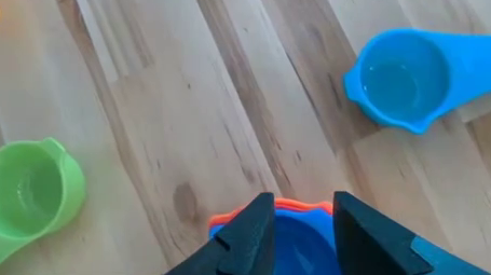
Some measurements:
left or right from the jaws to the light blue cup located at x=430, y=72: Right.
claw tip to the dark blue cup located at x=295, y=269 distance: 11.5 cm.
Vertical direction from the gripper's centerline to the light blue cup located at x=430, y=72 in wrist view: Up.
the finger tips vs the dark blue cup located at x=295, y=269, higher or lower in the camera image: Higher.
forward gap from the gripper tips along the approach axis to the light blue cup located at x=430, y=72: 13.0 cm.
